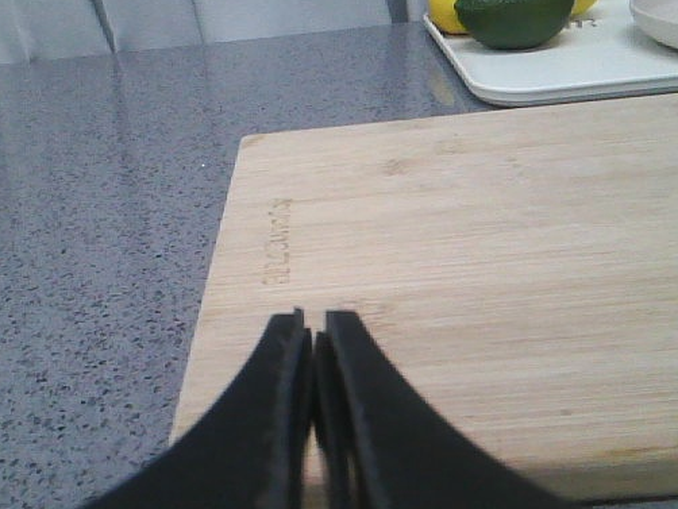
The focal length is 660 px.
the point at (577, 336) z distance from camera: 20 centimetres
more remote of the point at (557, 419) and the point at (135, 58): the point at (135, 58)
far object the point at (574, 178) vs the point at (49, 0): the point at (49, 0)
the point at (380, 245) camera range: 25 centimetres
